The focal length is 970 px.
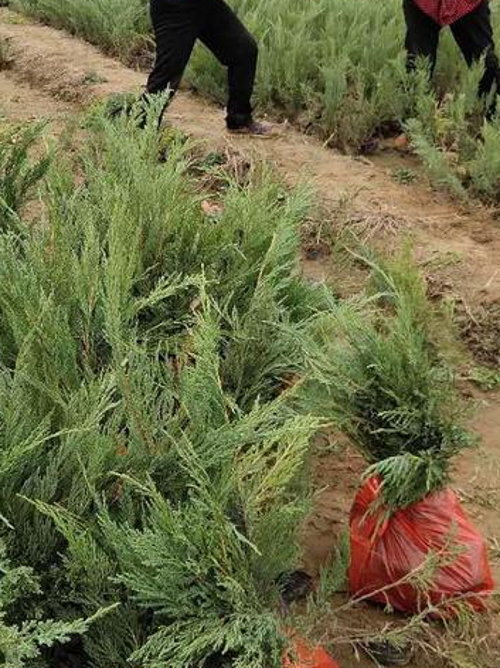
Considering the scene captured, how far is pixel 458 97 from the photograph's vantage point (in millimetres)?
5568

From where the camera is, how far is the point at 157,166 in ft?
10.1

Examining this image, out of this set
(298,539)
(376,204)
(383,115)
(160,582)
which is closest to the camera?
(160,582)

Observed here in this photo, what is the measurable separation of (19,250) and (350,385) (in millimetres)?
1101

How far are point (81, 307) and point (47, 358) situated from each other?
0.94ft

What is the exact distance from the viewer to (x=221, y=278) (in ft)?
8.86

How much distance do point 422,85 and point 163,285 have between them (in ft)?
11.4

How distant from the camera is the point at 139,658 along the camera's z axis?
5.77 ft

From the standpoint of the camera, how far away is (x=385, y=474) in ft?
7.71

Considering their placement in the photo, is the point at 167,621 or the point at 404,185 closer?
the point at 167,621

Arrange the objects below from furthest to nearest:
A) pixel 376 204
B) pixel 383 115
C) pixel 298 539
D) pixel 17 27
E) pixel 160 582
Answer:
pixel 17 27 → pixel 383 115 → pixel 376 204 → pixel 298 539 → pixel 160 582

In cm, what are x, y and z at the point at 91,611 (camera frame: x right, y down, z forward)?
(-29, 51, 178)

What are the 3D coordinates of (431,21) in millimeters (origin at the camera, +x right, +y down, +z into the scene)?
(1047, -1819, 5799)

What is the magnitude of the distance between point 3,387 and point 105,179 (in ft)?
3.55

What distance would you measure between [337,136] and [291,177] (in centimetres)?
78

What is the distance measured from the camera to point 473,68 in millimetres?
5516

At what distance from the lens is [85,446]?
1.89m

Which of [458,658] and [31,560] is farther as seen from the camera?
[458,658]

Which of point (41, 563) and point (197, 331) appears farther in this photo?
point (197, 331)

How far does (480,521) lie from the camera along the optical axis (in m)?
2.97

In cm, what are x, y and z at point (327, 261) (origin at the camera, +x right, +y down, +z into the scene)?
(35, -33, 448)

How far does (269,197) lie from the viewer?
3.04 meters

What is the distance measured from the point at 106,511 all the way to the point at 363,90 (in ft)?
15.2
